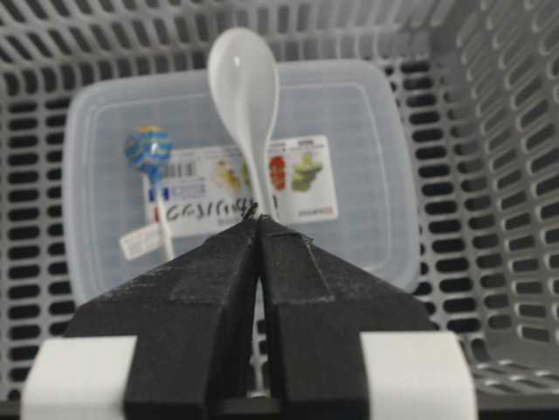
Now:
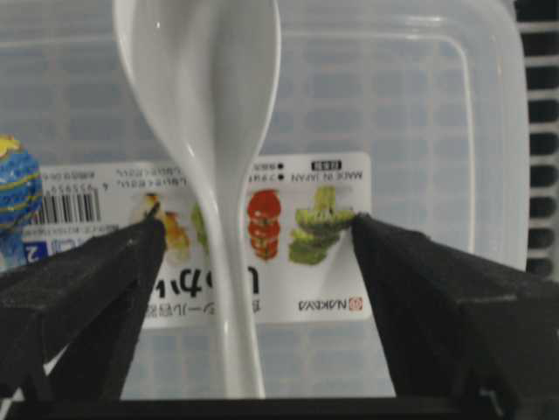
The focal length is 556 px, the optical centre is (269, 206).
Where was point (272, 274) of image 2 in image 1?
[284, 198]
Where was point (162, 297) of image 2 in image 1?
[226, 214]
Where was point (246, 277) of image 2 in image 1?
[271, 199]
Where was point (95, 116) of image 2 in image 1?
[194, 127]
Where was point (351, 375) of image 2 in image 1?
[332, 251]
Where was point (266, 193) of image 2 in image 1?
[277, 158]
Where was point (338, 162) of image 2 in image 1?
[311, 141]
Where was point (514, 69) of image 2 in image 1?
[389, 94]
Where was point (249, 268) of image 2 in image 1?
[272, 195]
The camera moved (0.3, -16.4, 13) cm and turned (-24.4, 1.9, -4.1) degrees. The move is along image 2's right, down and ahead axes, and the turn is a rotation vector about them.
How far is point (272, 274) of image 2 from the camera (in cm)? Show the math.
Match in image 1: (284, 198)
Lens distortion: small
Without the rotation = (284, 198) rotated by (24.4, -1.9, 4.1) degrees = (276, -55)
Parallax in y = -55 - 274 = -329 px
Pixels from centre = -55 - 206 = -261 px
Depth = (focal length * move down - pixels from centre * move ahead) / parallax = (556 * (-16.4) - (-261) * 13) / (-329) = (-9118.4 - (-3393)) / (-329) = -5725.4 / (-329) = 17.4 cm
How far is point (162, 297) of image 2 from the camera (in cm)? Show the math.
Match in image 1: (226, 214)
Lens distortion: small
Without the rotation = (226, 214) rotated by (24.4, -1.9, 4.1) degrees = (211, -41)
Parallax in y = -41 - 297 = -338 px
Pixels from centre = -41 - 206 = -247 px
Depth = (focal length * move down - pixels from centre * move ahead) / parallax = (556 * (-16.4) - (-247) * 13) / (-338) = (-9118.4 - (-3211)) / (-338) = -5907.4 / (-338) = 17.5 cm
